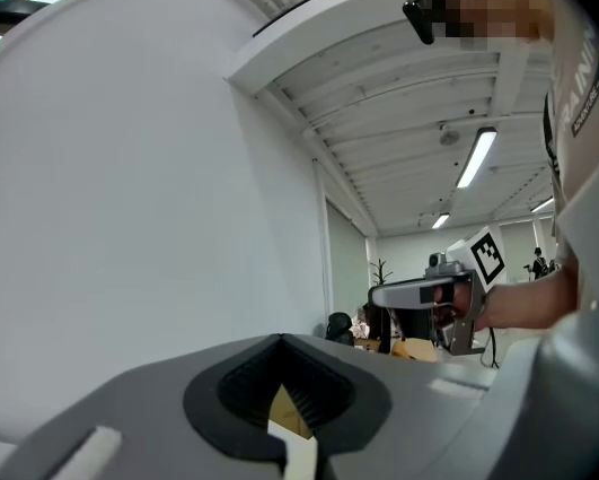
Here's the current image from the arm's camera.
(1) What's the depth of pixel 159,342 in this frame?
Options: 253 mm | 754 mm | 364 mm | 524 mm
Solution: 364 mm
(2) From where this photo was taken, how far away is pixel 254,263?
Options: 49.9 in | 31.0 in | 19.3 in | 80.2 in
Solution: 31.0 in
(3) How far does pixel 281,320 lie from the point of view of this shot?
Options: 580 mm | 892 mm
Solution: 892 mm
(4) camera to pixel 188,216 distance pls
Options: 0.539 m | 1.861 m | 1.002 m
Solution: 0.539 m
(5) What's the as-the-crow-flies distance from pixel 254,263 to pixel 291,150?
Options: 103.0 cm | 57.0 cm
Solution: 103.0 cm
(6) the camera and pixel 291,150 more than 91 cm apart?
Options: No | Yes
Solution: Yes
